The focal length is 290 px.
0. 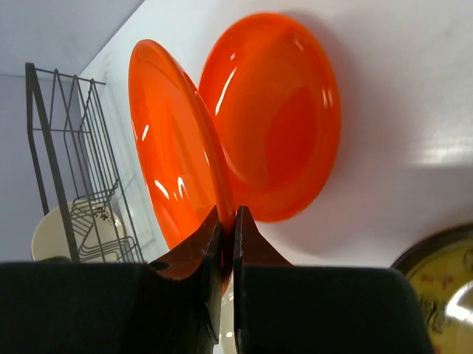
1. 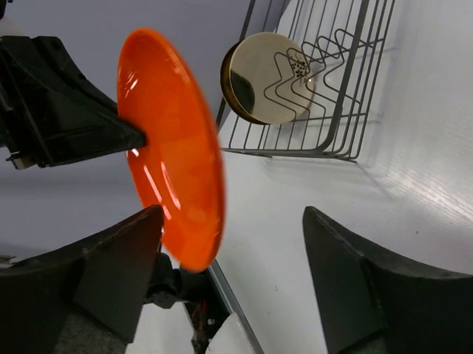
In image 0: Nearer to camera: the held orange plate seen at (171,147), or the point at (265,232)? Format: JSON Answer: {"result": "held orange plate seen at (171,147)"}
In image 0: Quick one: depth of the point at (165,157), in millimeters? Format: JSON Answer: {"result_mm": 218}
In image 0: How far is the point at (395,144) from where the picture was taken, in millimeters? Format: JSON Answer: {"result_mm": 156}
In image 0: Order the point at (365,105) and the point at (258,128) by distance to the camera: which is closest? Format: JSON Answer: {"result": "point at (365,105)"}
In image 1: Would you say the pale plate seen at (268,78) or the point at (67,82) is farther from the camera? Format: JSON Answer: {"result": "pale plate seen at (268,78)"}
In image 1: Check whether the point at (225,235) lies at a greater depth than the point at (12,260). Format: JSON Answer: {"result": false}
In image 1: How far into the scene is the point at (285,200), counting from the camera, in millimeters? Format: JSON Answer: {"result_mm": 487}
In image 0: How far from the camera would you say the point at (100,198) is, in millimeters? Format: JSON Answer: {"result_mm": 582}
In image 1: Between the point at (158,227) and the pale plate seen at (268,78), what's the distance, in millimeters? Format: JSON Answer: {"result_mm": 390}
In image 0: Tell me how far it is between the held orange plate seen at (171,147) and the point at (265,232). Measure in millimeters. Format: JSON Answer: {"result_mm": 106}
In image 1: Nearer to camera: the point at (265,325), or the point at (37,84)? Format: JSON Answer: {"result": "point at (37,84)"}
